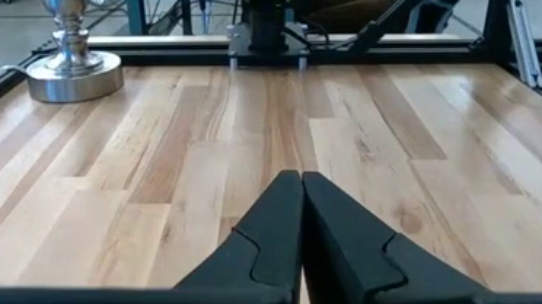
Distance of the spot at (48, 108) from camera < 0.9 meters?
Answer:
Yes.
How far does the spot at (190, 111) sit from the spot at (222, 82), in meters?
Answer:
0.094 meters.
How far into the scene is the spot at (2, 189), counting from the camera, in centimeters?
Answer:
39.9 centimeters.
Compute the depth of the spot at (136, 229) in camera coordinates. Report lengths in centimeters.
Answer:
35.7 centimeters.
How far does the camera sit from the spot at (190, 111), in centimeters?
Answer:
53.6 centimeters.
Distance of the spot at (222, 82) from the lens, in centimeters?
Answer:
61.4 centimeters.
